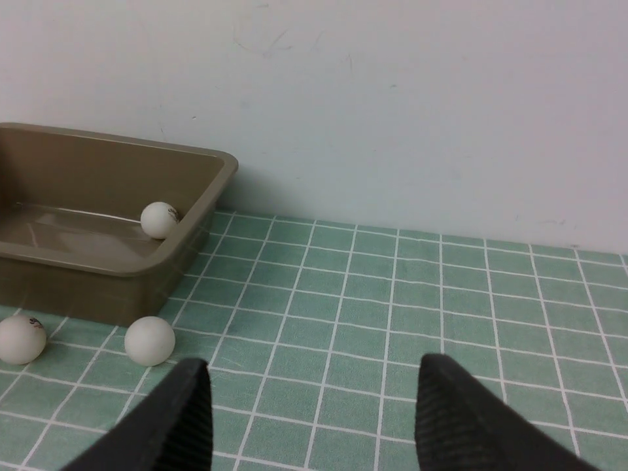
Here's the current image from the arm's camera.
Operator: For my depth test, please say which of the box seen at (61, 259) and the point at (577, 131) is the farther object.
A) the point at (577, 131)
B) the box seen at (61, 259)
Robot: A
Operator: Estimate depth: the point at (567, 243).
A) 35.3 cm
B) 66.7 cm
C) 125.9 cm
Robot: B
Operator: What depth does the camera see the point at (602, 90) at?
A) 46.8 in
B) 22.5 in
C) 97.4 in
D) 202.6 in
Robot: B
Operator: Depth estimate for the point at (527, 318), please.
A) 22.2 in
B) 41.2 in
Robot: A
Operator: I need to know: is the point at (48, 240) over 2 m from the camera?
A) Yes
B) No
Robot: B
